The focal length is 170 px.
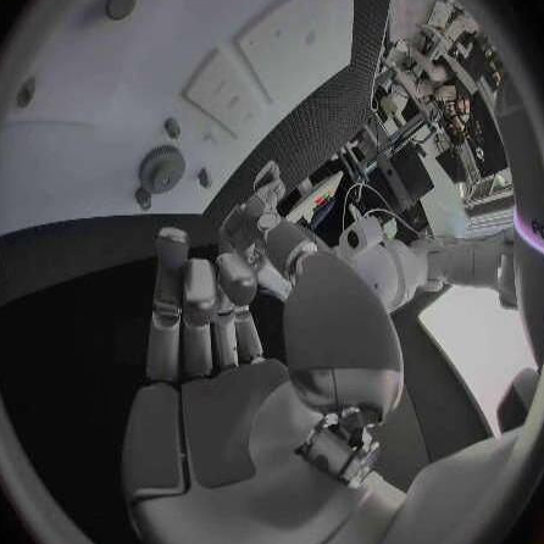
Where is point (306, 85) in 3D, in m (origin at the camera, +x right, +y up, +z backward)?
(0.058, 0.234, -0.191)

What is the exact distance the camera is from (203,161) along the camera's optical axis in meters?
0.213

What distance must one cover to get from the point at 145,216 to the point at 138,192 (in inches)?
2.50

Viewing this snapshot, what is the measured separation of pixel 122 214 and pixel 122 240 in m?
0.065

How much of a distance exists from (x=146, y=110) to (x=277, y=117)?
0.202m

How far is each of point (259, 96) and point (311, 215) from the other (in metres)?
1.746

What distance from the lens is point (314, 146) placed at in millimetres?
405

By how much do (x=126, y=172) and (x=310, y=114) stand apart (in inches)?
12.80

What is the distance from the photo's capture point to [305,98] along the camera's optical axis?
0.218 meters

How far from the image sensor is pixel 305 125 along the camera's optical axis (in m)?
0.293

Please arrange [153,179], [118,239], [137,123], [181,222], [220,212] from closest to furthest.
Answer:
[137,123] → [153,179] → [118,239] → [181,222] → [220,212]

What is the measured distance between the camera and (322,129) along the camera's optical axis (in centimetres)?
34.7

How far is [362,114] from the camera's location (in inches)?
14.26

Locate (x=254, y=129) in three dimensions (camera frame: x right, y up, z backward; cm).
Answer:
(-2.6, 18.1, -22.2)

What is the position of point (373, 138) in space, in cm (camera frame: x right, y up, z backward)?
(111.4, 114.0, -135.0)

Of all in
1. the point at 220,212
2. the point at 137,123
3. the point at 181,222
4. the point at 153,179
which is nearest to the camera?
the point at 137,123

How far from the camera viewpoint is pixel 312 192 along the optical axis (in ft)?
4.415

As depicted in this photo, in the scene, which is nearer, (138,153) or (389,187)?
(138,153)

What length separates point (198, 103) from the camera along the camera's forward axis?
125 millimetres

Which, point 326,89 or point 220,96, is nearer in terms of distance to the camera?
point 220,96

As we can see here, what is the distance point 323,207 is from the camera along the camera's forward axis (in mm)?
1847

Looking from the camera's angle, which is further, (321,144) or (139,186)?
(321,144)

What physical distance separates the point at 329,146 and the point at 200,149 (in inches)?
17.32
